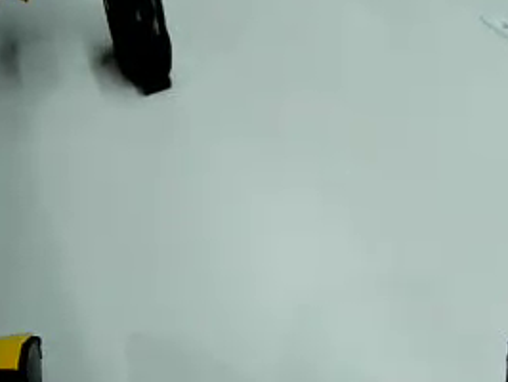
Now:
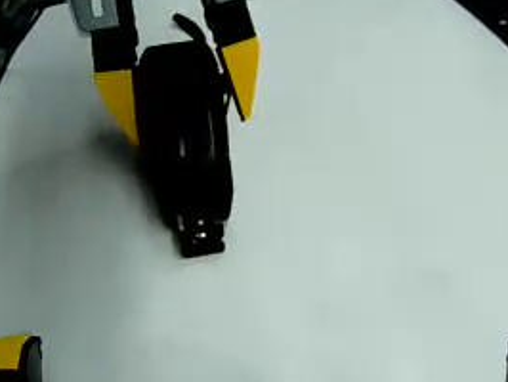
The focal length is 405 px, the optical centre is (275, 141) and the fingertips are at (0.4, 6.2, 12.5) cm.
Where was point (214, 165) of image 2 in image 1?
[159, 37]
